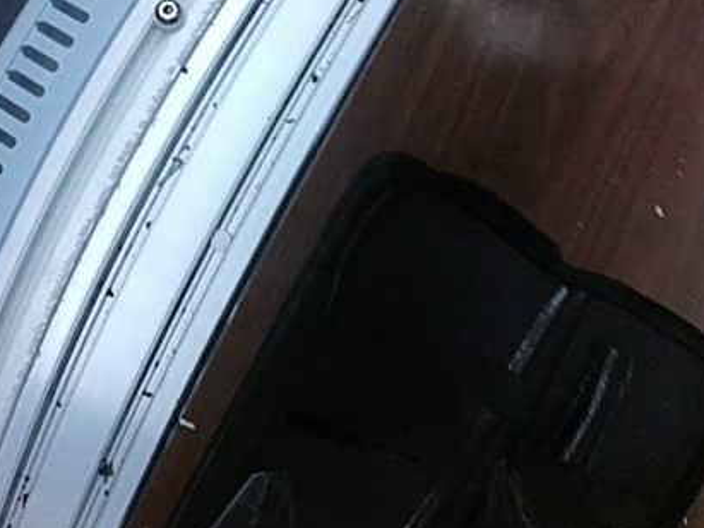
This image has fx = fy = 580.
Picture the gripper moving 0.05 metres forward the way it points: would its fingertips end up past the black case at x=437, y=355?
Nope.

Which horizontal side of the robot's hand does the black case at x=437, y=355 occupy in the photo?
Right.

